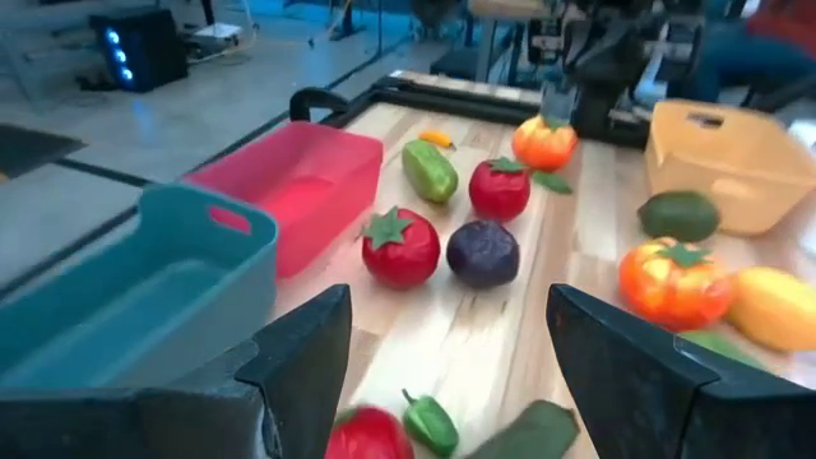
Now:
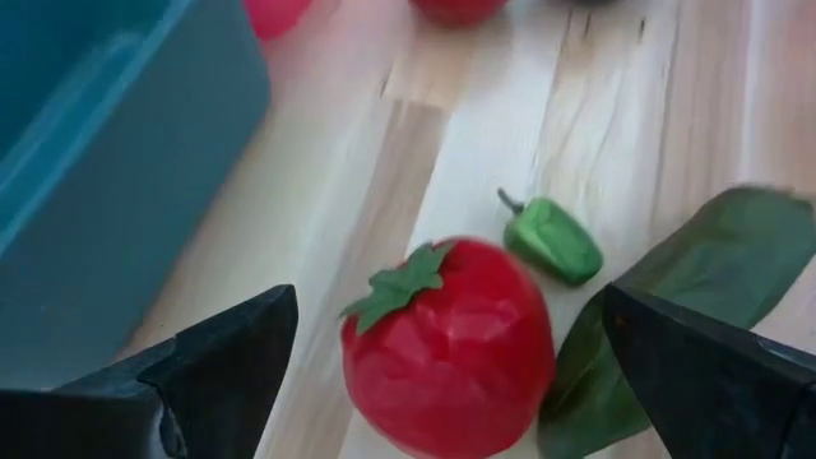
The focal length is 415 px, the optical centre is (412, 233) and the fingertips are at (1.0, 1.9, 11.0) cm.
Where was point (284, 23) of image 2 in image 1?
[295, 270]
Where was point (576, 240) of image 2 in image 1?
[442, 424]
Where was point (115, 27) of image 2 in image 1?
[187, 255]
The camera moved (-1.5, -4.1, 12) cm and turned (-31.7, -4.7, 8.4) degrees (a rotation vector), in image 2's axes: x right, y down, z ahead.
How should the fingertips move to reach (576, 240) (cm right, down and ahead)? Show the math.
Same point in image 1: (442, 424)
Lens distortion: small
Corrected for the turn = (442, 424) rotated by (31.7, 4.7, -8.4) degrees = (483, 175)
Parallax in x = 483 - 576 = -93 px
Pixels from centre = 483 - 412 = 71 px
Depth = (focal length * move right - pixels from centre * move ahead) / parallax = (415 * (-1.5) - 71 * 12) / (-93) = (-622.5 - 852) / (-93) = -1474.5 / (-93) = 15.9 cm
Right of the camera = (x - centre x) * depth / focal length = (576 - 412) * 15.9 / 415 = 6.3 cm
Down from the camera = (y - centre y) * depth / focal length = (240 - 233) * 15.9 / 415 = 0.3 cm
Offset = (right, down, depth) - fingertips = (6.3, 0.3, 15.9) - (1.0, 1.9, 11.0) = (5.3, -1.6, 4.9) cm
Between the fingers? no
